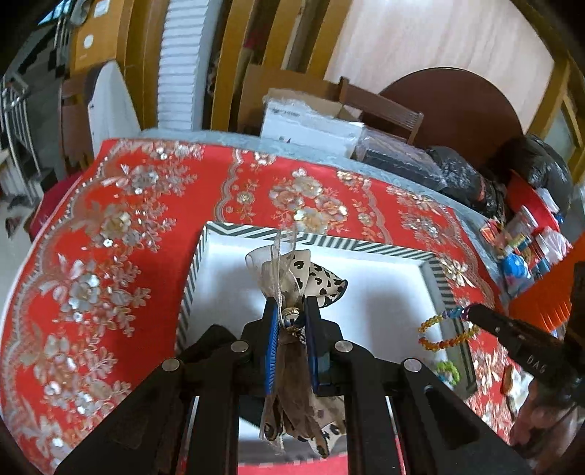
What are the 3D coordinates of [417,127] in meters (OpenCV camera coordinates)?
(0.522, -0.497, 0.744)

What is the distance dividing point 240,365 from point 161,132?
51.9 cm

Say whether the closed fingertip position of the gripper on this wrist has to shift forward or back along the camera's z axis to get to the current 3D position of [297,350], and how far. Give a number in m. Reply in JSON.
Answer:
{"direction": "back", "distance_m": 0.020}

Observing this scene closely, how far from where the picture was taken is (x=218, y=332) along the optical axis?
6.87 inches

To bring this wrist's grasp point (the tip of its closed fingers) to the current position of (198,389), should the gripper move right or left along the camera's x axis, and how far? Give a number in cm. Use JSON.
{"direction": "left", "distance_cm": 3.2}

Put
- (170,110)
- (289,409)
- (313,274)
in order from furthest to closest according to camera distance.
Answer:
(170,110), (313,274), (289,409)

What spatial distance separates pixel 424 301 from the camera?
0.282 metres

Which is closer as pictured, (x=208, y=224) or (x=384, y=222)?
(x=208, y=224)

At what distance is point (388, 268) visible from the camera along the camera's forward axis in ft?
0.991

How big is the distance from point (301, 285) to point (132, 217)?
255 millimetres

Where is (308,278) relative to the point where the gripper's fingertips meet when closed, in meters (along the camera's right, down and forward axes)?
(0.010, -0.014, 0.009)

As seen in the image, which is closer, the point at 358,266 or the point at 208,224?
the point at 208,224

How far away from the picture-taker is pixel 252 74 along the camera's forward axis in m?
0.660

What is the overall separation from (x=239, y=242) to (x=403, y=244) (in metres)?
0.271

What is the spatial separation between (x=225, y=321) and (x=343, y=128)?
1.699ft

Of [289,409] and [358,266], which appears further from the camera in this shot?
[358,266]

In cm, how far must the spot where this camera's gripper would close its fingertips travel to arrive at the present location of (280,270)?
2.2

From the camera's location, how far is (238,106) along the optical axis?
81.5cm

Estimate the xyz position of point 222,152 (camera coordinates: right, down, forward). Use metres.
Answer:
(-0.130, -0.171, 0.372)

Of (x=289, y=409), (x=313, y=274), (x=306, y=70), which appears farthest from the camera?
(x=306, y=70)

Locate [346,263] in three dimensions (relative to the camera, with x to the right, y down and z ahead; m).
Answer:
(0.069, 0.024, 0.285)

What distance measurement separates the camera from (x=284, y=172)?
39.2 cm

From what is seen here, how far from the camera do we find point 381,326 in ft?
0.789

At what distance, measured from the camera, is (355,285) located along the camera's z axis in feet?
0.882

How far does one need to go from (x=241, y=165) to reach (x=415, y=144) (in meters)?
0.936

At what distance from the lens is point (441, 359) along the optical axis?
22.5 centimetres

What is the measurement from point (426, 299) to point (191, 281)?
31.0 centimetres
